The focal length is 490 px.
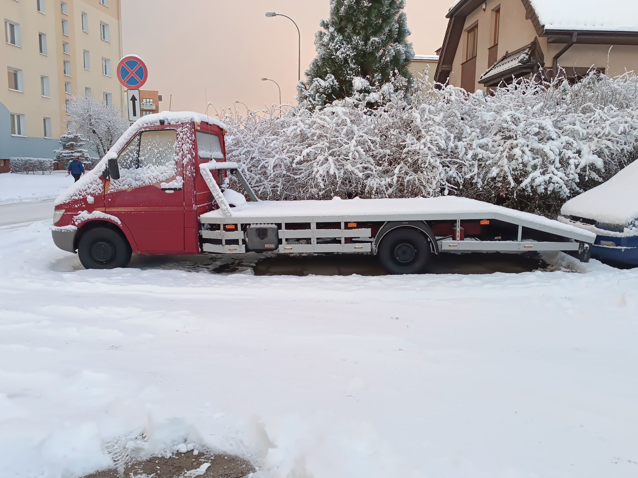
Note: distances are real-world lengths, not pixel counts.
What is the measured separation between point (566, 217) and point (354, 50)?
32.4 ft

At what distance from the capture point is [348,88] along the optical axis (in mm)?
15406

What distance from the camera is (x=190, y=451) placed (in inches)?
113

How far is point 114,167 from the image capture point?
675 cm

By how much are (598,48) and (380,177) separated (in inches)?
414

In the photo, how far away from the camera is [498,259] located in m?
8.19

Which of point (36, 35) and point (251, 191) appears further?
point (36, 35)

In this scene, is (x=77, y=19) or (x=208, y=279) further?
(x=77, y=19)

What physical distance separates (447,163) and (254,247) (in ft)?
15.2

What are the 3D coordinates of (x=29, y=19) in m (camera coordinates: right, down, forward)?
(-19.55, -14.87, 33.12)

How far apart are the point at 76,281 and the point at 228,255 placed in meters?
2.82

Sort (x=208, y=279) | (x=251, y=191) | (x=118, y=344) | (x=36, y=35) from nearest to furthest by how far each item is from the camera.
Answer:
(x=118, y=344) → (x=208, y=279) → (x=251, y=191) → (x=36, y=35)

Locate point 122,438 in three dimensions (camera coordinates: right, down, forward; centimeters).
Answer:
(-118, 119, 293)

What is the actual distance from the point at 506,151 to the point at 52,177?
2803 centimetres

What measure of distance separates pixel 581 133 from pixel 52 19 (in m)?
38.7

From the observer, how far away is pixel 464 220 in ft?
22.5

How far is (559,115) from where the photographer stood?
372 inches

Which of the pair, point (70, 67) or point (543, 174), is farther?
point (70, 67)

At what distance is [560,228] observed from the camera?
6.59 m

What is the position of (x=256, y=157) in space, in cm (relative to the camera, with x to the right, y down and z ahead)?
(-130, -169, 1022)

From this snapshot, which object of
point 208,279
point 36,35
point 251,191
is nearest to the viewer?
point 208,279

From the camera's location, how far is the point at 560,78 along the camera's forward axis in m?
11.2

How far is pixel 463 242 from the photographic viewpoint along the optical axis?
22.3 feet
